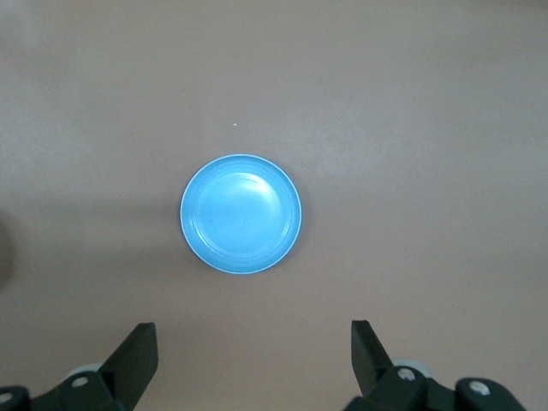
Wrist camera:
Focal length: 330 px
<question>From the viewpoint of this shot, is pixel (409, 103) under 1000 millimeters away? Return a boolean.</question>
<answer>True</answer>
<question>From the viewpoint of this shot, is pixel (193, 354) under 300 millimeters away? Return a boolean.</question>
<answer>False</answer>
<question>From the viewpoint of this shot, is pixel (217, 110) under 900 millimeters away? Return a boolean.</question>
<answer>True</answer>
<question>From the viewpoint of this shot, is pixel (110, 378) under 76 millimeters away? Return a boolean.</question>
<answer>False</answer>
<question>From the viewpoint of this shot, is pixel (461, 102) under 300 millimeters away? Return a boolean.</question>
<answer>False</answer>
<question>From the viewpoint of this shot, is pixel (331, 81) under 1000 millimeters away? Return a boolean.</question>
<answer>True</answer>
